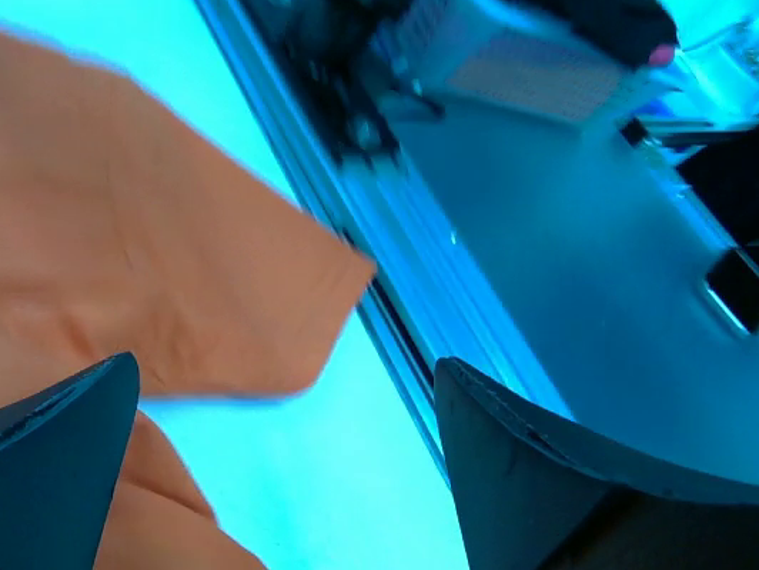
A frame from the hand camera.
Q: how far are the fingertips from the cloth located at column 46, row 225? (Unit: centimetres) Tell me briefly.
Around 20cm to the cloth located at column 46, row 225.

